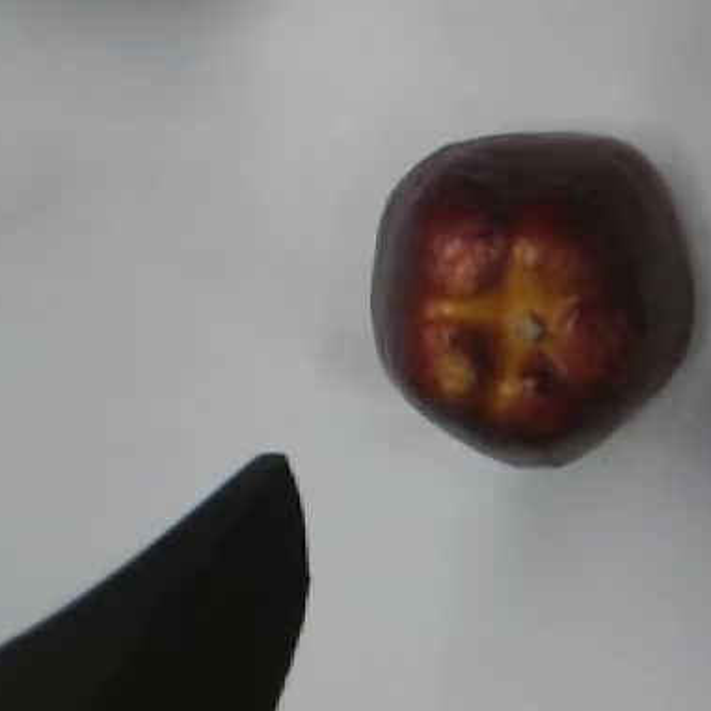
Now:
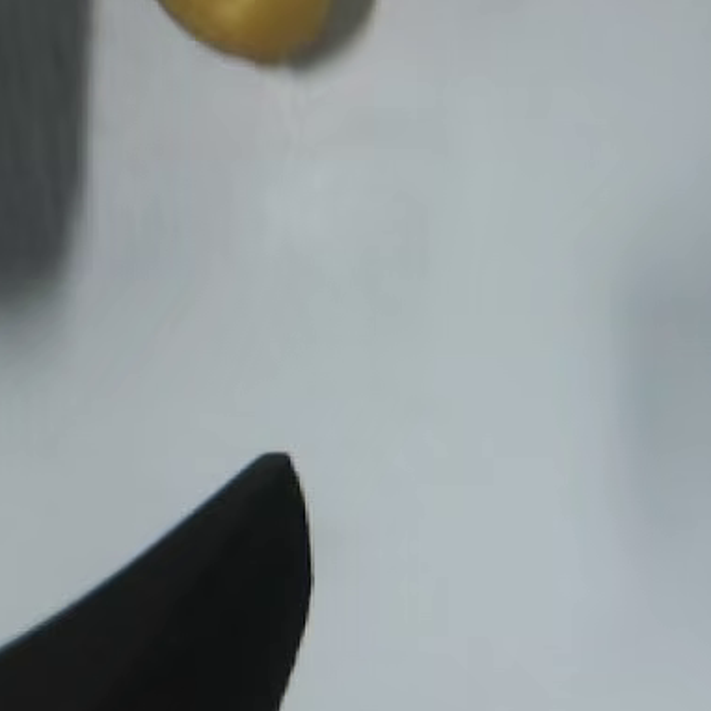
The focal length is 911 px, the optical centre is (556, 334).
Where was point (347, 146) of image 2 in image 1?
out of view
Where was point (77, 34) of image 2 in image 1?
out of view
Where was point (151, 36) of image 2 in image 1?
out of view
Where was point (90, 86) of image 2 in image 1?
out of view
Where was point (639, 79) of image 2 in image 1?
out of view
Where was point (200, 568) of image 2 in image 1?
on the gripper
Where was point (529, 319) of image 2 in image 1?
out of view
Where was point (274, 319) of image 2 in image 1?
out of view
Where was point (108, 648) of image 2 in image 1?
on the gripper
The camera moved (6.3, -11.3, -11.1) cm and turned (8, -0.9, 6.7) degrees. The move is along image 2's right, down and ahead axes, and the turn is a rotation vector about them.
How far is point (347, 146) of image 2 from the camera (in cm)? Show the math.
In image 1: out of view, so can't triangulate
Depth ≈ 32.4 cm
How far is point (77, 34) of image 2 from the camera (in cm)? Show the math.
In image 1: out of view, so can't triangulate
Depth ≈ 32.2 cm
